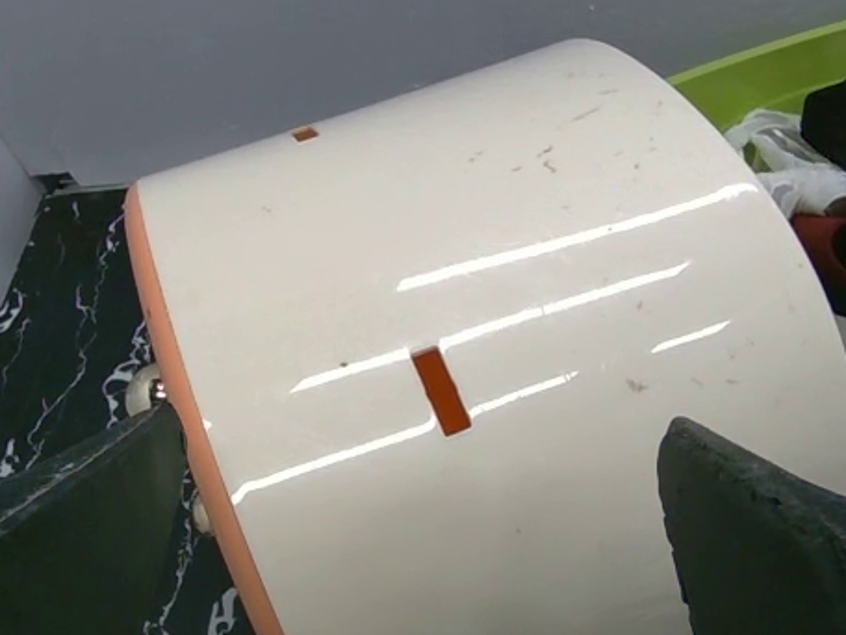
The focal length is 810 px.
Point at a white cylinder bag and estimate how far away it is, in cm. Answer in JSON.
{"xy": [483, 273], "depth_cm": 20.9}
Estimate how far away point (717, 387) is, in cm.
20.6
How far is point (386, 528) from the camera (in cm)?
19.0
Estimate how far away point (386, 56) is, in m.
0.583
